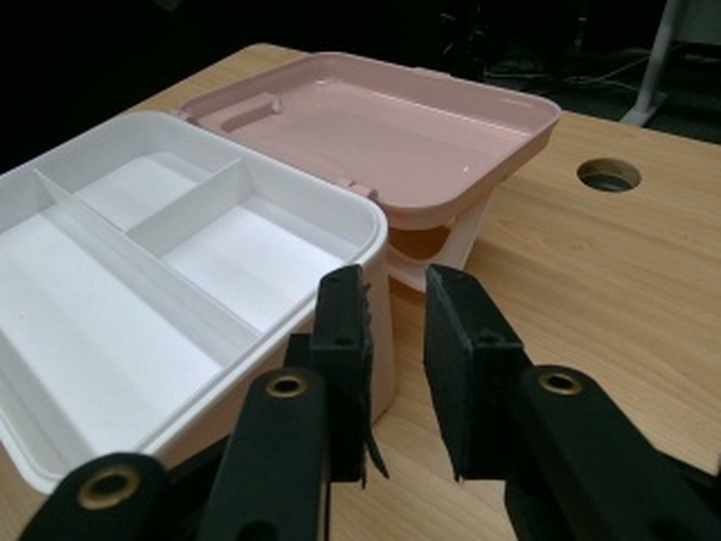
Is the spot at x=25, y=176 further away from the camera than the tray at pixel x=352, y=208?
yes
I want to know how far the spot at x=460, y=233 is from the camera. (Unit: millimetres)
Maybe 282 mm.
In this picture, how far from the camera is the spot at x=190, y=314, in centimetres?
I'd say 21.6 cm.
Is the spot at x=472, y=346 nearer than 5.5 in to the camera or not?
yes
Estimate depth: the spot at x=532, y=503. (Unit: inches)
It's roughly 2.7 in from the lens.
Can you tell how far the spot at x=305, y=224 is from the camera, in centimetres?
Roughly 24.7 cm.
